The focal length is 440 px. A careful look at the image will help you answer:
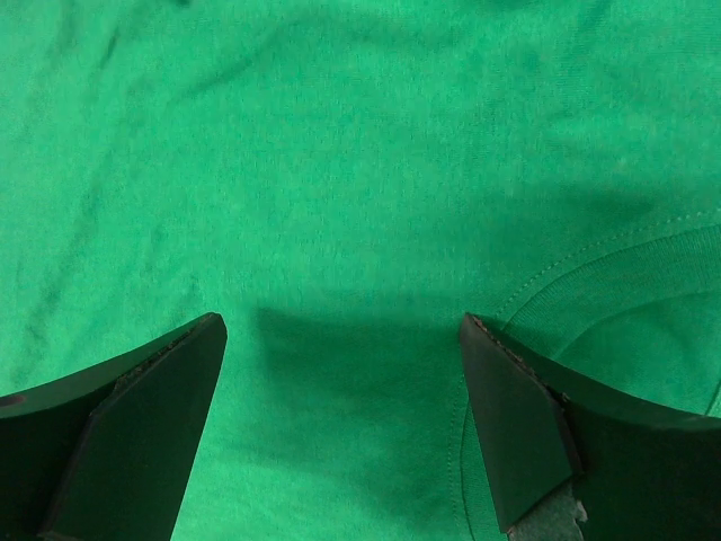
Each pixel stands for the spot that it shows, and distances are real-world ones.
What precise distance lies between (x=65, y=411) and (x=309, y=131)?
0.351 feet

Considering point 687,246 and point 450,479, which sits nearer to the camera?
point 687,246

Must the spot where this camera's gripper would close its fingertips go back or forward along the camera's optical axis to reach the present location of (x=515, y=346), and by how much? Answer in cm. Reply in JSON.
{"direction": "back", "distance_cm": 3.7}

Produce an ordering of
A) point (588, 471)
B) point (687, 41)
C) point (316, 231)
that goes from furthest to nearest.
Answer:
point (316, 231), point (687, 41), point (588, 471)

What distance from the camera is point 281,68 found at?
5.65 inches

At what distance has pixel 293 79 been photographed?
0.143 m

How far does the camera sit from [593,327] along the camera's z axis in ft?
0.434

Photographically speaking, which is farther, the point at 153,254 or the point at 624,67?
the point at 153,254

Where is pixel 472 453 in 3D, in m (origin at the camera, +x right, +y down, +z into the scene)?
(0.039, 0.061, 0.152)

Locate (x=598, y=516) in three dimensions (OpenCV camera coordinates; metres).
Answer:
(0.037, 0.038, 0.068)

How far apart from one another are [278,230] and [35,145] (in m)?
0.113

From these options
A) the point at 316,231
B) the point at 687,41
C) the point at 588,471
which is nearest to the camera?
the point at 588,471

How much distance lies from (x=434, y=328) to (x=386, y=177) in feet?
0.170

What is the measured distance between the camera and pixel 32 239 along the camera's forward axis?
190mm

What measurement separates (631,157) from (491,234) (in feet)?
0.140

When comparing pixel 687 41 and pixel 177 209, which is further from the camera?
pixel 177 209

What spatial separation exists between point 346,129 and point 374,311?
0.200 ft

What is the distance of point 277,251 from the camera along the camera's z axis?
0.157 m

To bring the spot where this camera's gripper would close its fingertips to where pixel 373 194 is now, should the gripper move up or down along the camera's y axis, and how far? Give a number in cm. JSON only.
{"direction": "up", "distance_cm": 4.3}

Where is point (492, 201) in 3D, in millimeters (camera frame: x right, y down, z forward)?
(40, -23, 134)

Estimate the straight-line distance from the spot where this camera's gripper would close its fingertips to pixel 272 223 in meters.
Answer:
0.044

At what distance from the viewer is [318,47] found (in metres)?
0.139

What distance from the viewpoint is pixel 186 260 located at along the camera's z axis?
16.9 cm

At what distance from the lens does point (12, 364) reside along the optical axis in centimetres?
21.0

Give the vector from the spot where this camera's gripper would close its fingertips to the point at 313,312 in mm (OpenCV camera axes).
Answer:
(-11, -4, 9)

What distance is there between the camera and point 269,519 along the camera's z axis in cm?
18.4

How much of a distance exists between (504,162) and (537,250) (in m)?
0.028
